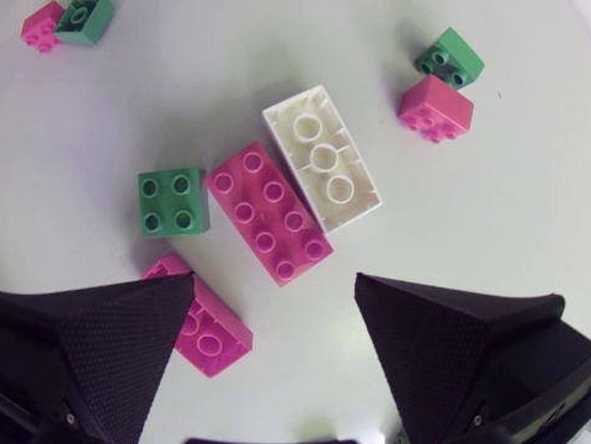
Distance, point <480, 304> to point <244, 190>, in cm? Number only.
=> 10.3
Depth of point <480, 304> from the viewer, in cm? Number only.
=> 5.4
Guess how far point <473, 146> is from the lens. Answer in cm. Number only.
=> 15.5
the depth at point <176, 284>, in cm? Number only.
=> 9.5
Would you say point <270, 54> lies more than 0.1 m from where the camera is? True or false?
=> true
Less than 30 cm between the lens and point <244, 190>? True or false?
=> true
